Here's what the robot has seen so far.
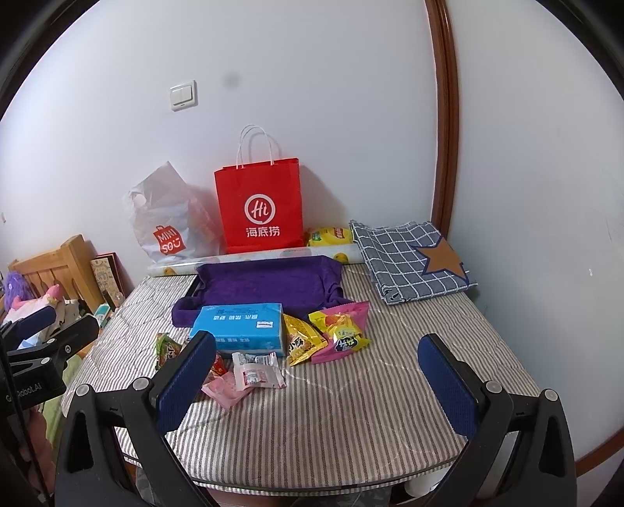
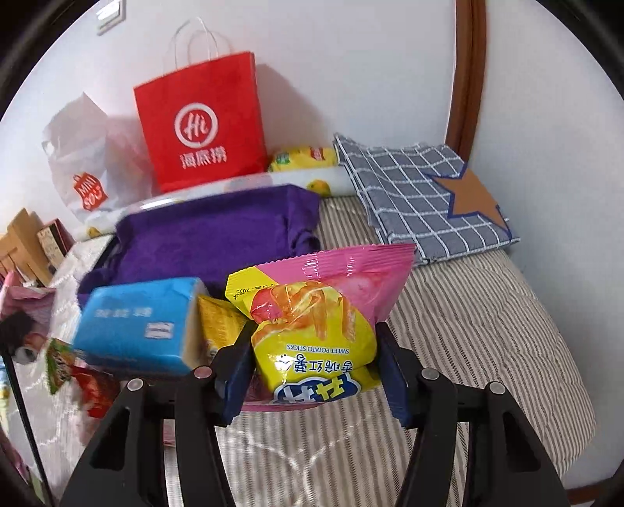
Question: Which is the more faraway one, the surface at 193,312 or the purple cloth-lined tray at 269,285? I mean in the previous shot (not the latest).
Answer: The purple cloth-lined tray at 269,285.

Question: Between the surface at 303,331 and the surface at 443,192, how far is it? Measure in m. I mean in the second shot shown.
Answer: 0.384 metres.

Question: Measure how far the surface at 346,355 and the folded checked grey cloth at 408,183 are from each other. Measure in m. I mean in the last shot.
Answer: 0.363 metres.

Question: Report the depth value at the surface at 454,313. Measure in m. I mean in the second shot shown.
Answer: 0.230 metres.

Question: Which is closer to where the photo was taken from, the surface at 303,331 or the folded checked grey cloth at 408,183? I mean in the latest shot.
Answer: The surface at 303,331.

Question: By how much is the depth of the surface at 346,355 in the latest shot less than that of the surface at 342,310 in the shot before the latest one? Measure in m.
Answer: 0.300 metres.

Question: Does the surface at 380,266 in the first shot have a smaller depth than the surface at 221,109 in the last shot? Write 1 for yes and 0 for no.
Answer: 0

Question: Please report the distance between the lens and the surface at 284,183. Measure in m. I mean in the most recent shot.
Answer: 0.378 metres.

